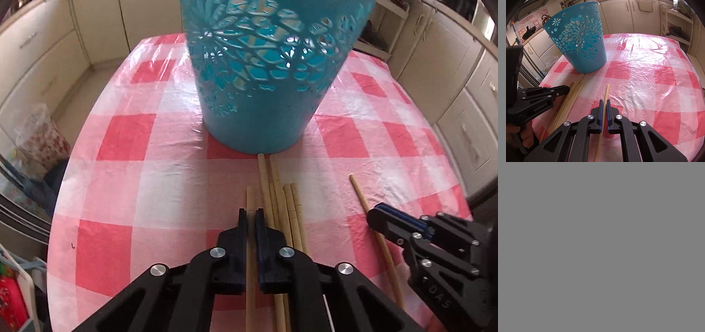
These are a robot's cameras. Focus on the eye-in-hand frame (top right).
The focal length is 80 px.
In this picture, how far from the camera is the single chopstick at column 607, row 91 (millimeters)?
147 mm
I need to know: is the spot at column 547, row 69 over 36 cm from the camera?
yes
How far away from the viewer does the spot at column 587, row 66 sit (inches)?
6.9 in
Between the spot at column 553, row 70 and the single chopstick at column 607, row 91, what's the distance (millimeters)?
253 mm
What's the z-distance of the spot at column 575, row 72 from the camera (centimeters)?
21.1 cm
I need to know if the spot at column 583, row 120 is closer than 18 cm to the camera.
yes
